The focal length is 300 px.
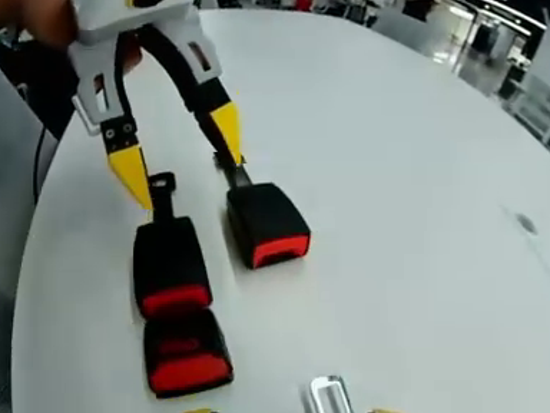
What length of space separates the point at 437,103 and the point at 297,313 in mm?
631

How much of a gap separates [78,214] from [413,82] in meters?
0.783

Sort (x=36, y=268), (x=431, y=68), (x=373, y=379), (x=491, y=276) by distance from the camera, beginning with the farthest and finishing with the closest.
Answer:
(x=431, y=68), (x=491, y=276), (x=36, y=268), (x=373, y=379)

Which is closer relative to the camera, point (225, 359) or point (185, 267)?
point (225, 359)

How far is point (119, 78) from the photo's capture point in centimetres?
18.1

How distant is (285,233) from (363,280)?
7.7 centimetres

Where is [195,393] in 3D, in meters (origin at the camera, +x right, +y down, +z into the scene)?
(-0.051, 0.113, 0.158)

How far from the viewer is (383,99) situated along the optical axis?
1.782 feet

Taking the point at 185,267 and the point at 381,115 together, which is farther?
the point at 381,115

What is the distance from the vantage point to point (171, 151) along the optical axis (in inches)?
13.27

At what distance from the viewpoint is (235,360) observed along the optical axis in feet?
0.588

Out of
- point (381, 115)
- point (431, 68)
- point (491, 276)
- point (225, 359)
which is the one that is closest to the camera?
point (225, 359)

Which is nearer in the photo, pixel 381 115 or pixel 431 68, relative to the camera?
pixel 381 115

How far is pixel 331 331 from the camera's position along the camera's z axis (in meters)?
0.202

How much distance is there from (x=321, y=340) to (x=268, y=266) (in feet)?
0.237

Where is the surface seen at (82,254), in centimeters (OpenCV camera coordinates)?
(-16.7, 3.4, 22.4)

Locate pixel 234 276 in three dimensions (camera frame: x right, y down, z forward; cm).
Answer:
(-3.1, 5.3, 22.7)

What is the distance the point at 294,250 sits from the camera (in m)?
0.234

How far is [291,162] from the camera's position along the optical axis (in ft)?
1.117

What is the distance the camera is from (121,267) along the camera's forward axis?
22.0 cm

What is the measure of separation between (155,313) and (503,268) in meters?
0.350

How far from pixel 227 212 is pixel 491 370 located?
279mm

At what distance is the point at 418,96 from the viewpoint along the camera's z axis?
2.013 feet
